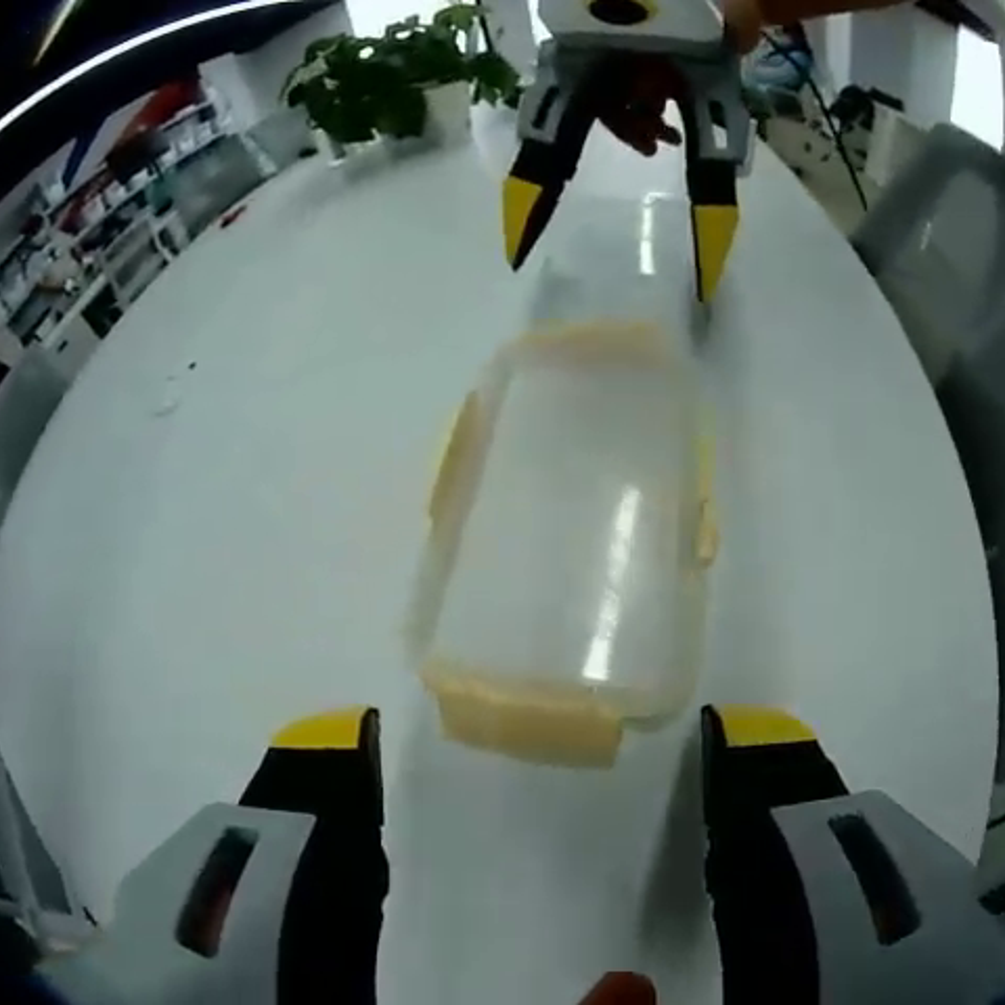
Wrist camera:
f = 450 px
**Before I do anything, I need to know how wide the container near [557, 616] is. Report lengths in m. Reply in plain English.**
About 0.120m.

